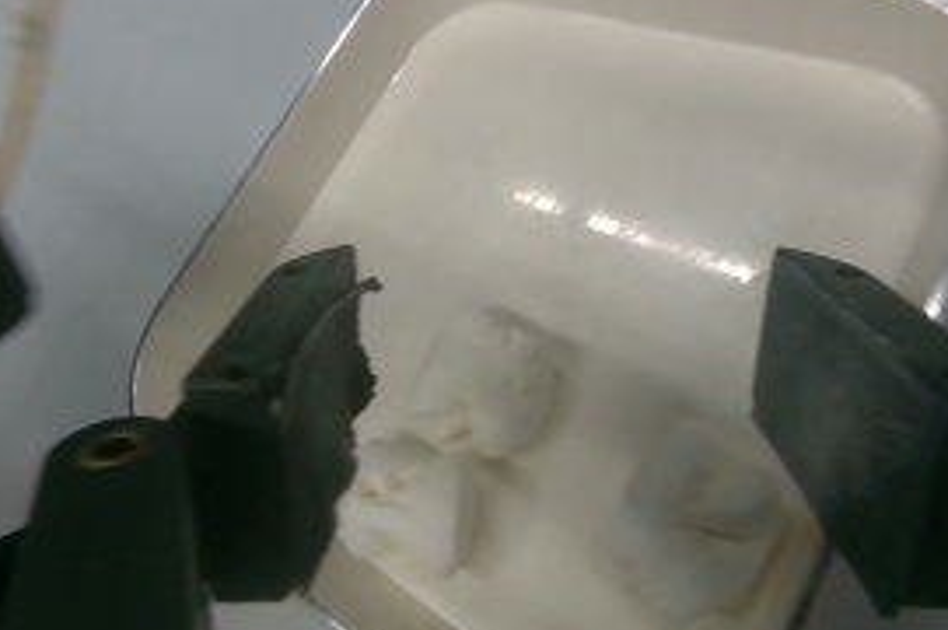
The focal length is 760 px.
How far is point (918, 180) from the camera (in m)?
0.140
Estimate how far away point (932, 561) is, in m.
0.070
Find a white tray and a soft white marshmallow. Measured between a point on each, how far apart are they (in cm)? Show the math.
White tray: pixel (592, 117), depth ≈ 17.7 cm
Soft white marshmallow: pixel (407, 509), depth ≈ 14.1 cm
Difference in the image plane ≈ 8.9 cm
Depth difference = 17.7 - 14.1 = 3.6 cm
Total distance = sqrt(difference in the image plane^2 + depth difference^2) = sqrt(8.9^2 + 3.6^2) = 9.6 cm
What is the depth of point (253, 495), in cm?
7.3
